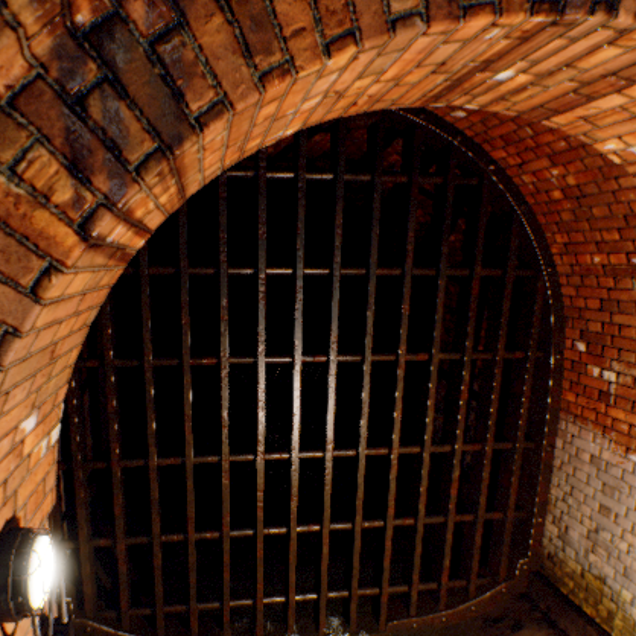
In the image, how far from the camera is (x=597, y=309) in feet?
13.6

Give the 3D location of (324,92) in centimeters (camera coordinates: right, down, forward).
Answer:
(1, -62, 147)

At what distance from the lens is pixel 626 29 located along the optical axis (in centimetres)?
142

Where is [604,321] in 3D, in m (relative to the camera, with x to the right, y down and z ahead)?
(2.19, 0.07, 4.09)

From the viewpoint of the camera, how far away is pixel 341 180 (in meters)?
3.93

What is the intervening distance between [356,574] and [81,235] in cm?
432

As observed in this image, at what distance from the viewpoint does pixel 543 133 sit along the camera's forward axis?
3562 millimetres

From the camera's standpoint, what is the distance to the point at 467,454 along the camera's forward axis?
6.04 m

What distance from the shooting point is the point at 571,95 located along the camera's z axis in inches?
73.2

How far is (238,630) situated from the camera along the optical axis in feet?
14.1

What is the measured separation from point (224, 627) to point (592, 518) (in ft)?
11.0

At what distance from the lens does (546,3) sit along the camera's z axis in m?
1.32

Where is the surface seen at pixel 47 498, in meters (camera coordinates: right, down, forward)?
(-1.03, 0.69, 1.68)

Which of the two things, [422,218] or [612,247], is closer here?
[612,247]

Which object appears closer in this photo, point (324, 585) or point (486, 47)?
point (486, 47)

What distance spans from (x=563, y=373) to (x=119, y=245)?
426 centimetres

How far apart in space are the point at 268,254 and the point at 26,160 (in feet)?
48.9

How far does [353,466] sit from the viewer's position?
4.35 meters

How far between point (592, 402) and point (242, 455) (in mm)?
2940

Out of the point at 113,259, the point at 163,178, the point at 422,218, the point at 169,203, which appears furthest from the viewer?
the point at 422,218

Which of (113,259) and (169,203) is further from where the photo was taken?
(169,203)

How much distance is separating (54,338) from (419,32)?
119 centimetres

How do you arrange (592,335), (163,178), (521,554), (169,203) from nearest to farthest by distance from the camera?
(163,178) < (169,203) < (592,335) < (521,554)
